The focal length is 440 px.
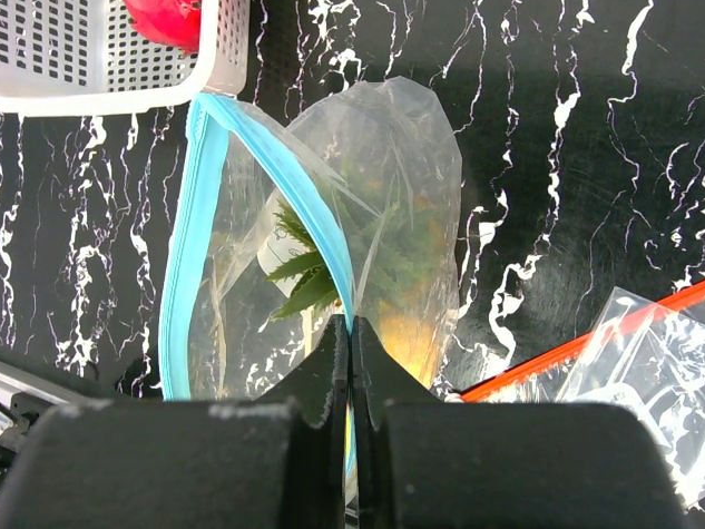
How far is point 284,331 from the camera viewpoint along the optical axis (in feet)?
1.354

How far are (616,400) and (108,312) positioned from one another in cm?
51.7

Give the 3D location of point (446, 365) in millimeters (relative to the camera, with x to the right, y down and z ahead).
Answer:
(81, 87, 375)

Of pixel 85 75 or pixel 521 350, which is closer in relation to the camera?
pixel 521 350

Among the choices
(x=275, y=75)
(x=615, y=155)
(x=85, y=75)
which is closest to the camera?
(x=615, y=155)

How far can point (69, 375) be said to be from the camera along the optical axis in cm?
52.9

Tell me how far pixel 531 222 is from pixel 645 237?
0.081m

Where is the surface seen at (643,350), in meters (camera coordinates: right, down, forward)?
(0.219, 0.065, 0.324)

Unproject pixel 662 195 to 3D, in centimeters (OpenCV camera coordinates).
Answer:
(22.7, -5.1, 31.6)

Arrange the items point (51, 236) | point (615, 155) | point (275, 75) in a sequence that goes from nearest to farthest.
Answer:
1. point (615, 155)
2. point (275, 75)
3. point (51, 236)

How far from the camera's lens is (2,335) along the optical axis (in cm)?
56.6

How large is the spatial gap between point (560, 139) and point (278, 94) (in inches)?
9.98

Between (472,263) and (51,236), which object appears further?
(51,236)

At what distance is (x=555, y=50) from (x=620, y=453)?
37.9cm

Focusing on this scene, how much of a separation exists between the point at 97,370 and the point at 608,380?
0.533 meters

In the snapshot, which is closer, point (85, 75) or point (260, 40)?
point (260, 40)

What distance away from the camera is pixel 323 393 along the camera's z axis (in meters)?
0.082

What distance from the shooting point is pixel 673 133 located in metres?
0.312

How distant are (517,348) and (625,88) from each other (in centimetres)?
21.3

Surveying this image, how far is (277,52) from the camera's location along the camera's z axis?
414 millimetres

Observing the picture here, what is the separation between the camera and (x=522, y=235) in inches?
13.74

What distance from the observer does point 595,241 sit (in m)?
0.332

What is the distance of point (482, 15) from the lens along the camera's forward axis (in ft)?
1.155
